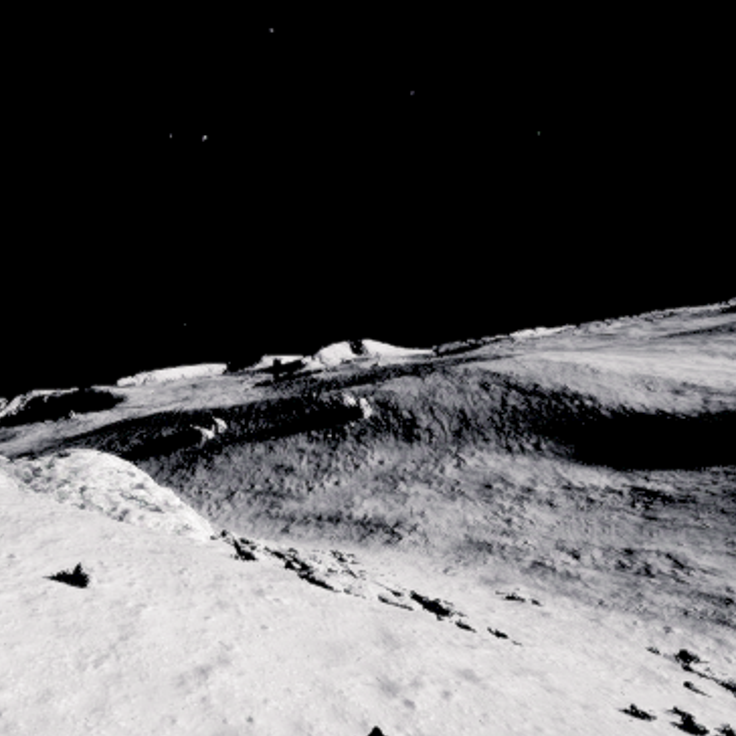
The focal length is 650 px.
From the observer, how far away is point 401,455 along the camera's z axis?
80.8m

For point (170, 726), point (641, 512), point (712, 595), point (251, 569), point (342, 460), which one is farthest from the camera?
point (342, 460)

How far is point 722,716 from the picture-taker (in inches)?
713

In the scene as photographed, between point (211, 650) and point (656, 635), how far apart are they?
890 inches

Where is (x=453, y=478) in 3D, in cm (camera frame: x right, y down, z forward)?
(830, 1142, 7188)

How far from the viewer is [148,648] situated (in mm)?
11515

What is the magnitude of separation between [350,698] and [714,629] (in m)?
24.4

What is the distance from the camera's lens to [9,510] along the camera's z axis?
743 inches

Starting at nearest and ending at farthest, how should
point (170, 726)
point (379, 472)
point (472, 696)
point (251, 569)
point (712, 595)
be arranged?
point (170, 726)
point (472, 696)
point (251, 569)
point (712, 595)
point (379, 472)

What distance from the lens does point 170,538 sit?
848 inches

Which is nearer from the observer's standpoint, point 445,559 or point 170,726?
point 170,726

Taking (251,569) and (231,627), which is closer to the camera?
(231,627)

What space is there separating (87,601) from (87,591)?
0.67 metres

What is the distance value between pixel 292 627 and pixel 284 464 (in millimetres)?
67054

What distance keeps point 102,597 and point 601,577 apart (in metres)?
34.1

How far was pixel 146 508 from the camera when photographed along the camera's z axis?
24.8 m

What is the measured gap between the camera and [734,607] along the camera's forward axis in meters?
33.8

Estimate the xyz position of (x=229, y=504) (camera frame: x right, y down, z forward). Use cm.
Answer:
(-1516, 1451, 6897)

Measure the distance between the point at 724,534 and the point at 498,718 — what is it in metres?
40.1

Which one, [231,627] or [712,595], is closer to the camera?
[231,627]

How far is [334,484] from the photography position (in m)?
73.0

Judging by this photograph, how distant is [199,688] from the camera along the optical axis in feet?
34.2

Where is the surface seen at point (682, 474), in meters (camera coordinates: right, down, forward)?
(27.56, 9.30, 65.24)
